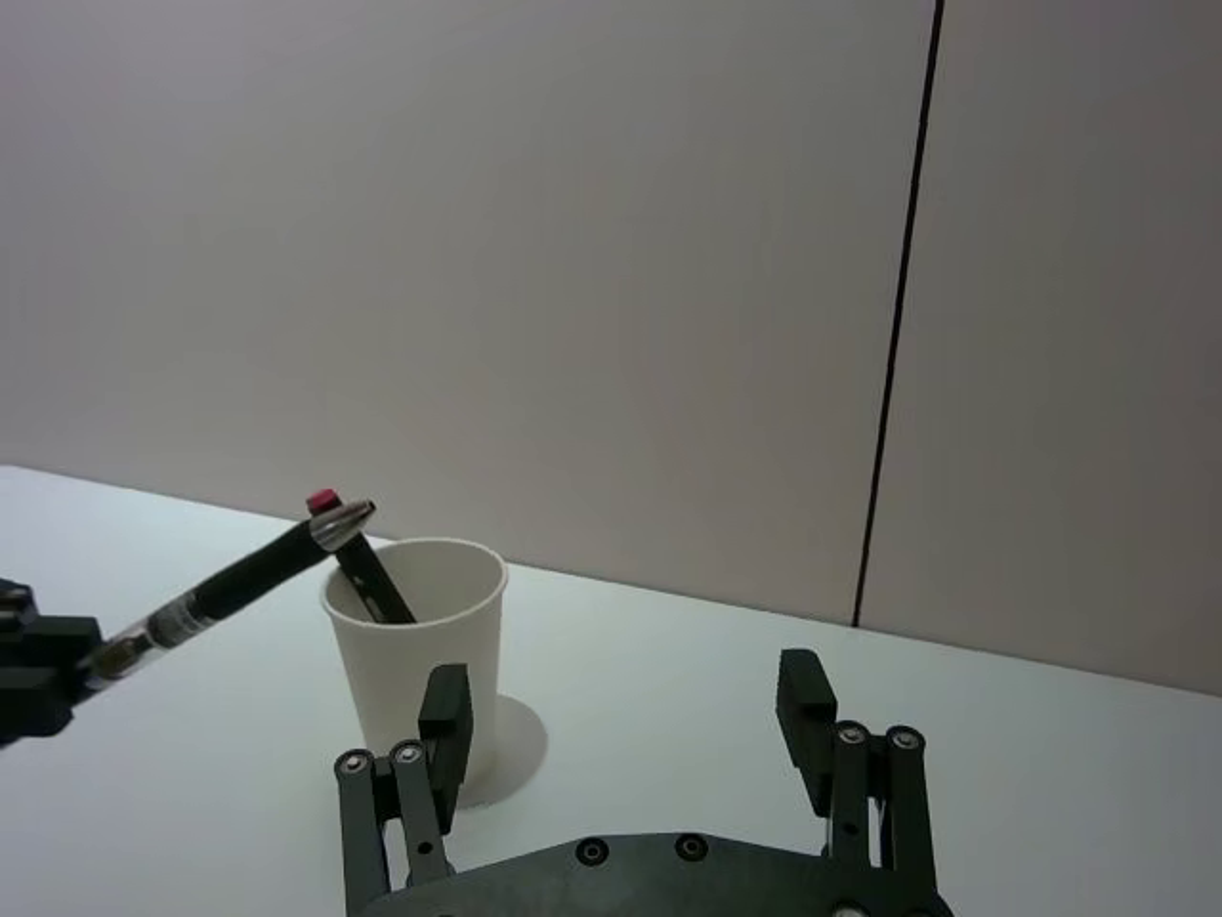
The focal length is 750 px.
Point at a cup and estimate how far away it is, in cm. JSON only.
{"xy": [451, 581], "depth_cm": 39.5}
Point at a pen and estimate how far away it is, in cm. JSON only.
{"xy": [363, 568], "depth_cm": 37.0}
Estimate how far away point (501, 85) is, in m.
0.482
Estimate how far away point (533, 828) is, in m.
0.363
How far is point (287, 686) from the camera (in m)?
0.462
